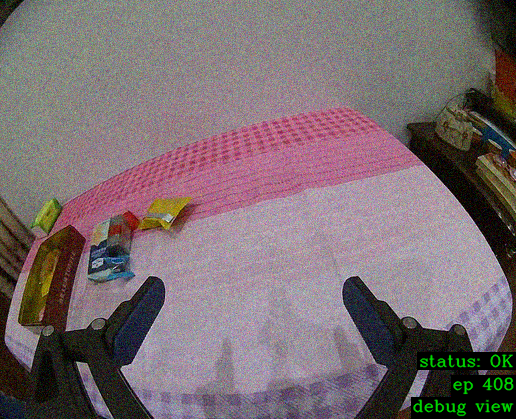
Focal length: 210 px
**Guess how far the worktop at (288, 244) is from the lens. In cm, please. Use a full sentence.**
From the lens, the worktop at (288, 244) is about 24.9 centimeters away.

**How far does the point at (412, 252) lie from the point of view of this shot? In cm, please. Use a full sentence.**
The point at (412, 252) lies at roughly 19.8 centimeters from the camera.

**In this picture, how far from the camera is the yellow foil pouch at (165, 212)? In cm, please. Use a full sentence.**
Measured from the camera, the yellow foil pouch at (165, 212) is 30.8 centimeters away.

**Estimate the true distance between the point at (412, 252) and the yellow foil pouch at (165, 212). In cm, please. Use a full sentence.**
In the real scene, the point at (412, 252) and the yellow foil pouch at (165, 212) are separated by 35.1 centimeters, point to point.

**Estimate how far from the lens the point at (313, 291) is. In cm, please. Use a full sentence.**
The estimated depth of the point at (313, 291) from the camera is 20.1 centimeters.

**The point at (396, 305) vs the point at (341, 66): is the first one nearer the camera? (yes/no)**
yes

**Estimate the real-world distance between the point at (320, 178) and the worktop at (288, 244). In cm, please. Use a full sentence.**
The distance from the point at (320, 178) to the worktop at (288, 244) is 13.0 centimeters.

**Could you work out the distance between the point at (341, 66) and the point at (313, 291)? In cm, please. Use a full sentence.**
A string stretched from the point at (341, 66) to the point at (313, 291) would measure 53.4 centimeters.

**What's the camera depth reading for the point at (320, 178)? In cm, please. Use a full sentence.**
The range from the camera to the point at (320, 178) is 31.9 centimeters.

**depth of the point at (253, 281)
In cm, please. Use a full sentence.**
The distance from the camera to the point at (253, 281) is 22.5 centimeters.

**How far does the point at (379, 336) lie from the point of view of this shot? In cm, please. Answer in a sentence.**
The distance from the camera to the point at (379, 336) comes out to 6.1 centimeters.

